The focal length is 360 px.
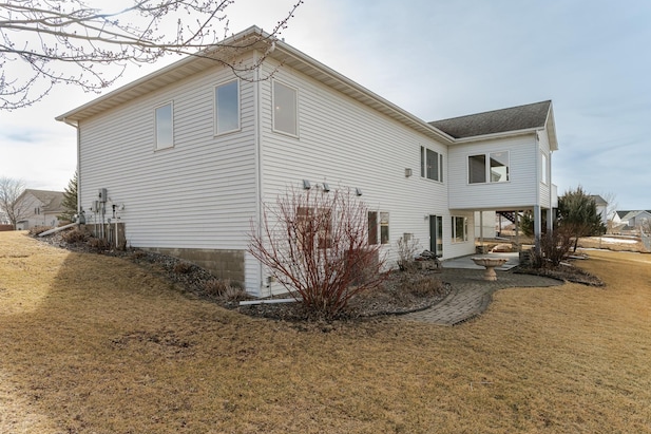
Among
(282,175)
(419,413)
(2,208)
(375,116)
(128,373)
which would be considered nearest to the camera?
(419,413)

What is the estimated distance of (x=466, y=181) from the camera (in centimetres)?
1667

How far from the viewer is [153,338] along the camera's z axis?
16.4 ft

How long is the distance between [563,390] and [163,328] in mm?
5121

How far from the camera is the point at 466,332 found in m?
5.54

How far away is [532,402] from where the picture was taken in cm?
342

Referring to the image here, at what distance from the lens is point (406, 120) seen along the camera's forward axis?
13595mm

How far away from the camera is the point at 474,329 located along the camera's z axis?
5676 millimetres

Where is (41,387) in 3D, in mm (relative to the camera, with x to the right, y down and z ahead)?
(-2638, 1577, 3364)

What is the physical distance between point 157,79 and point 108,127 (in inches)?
143

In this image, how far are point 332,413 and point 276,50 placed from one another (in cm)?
739

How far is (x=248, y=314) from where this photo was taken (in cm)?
648

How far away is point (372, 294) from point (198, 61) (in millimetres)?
6702

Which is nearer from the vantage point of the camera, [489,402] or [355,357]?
[489,402]

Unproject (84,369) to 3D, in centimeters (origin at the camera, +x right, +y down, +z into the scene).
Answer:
(-254, 161, 383)

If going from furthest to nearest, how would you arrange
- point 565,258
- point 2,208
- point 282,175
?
point 2,208
point 565,258
point 282,175

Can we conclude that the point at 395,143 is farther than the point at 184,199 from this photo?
Yes

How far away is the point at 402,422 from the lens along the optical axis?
3.04m

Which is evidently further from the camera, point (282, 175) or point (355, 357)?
point (282, 175)

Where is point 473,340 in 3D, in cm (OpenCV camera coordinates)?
(207, 173, 514)

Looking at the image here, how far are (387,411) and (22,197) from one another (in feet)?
178

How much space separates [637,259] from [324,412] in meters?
22.9

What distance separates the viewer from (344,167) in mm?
10736
